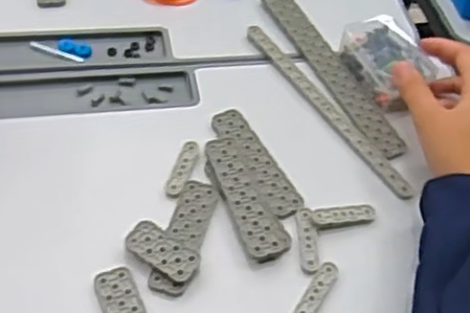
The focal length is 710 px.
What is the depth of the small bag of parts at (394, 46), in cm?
58.8
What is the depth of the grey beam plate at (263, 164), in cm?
52.8
